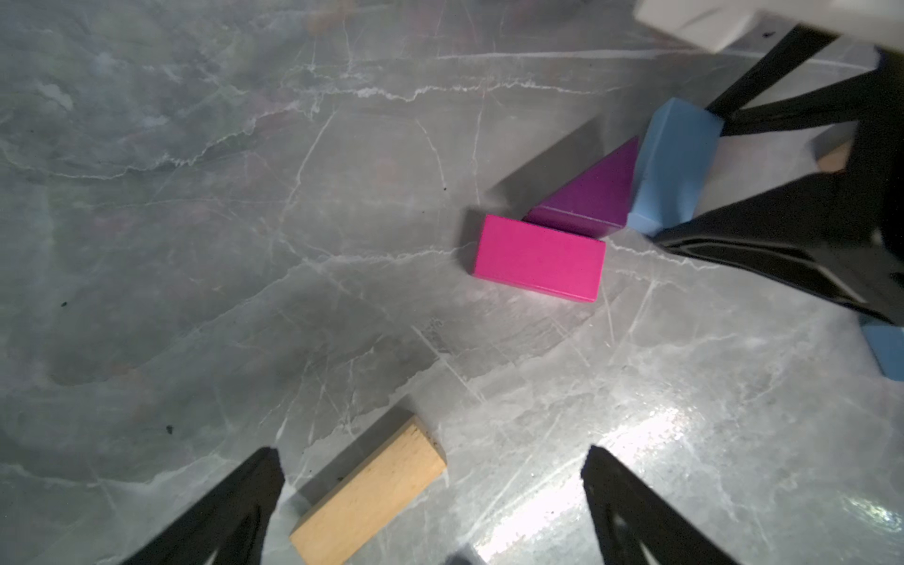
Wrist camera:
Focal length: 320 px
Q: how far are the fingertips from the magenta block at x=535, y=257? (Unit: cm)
9.8

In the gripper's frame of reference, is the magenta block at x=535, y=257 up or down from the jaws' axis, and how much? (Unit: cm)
up: 2.9

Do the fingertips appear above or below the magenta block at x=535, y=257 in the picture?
below

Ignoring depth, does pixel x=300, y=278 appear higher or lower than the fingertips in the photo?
higher

